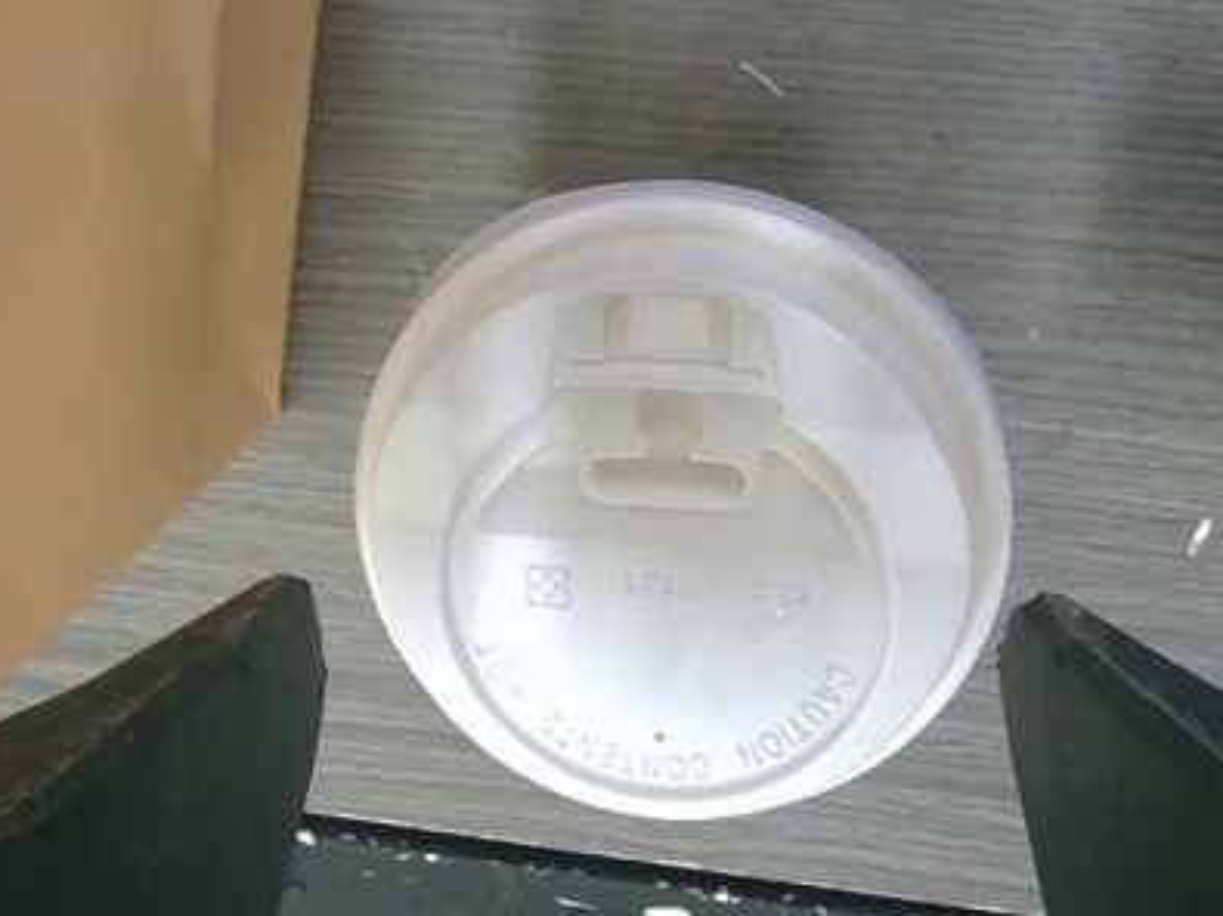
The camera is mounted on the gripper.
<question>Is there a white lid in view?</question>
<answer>Yep.</answer>
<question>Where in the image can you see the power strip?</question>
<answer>Power strip not visible.</answer>
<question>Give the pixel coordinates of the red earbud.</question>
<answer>Not in view.</answer>
